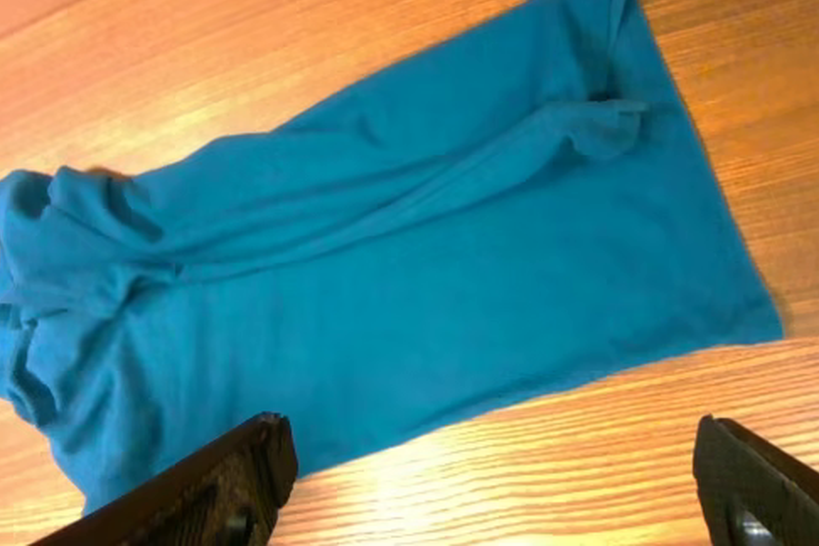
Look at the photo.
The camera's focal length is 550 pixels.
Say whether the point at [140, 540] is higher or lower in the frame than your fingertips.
The point at [140, 540] is lower in the frame.
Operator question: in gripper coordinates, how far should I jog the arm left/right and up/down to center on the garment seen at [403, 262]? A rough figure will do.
Move 8 cm to the left and 14 cm down.
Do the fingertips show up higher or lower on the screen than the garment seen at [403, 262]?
In the image, the fingertips appear lower than the garment seen at [403, 262].
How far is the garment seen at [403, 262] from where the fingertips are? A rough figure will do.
The garment is 39 cm away.
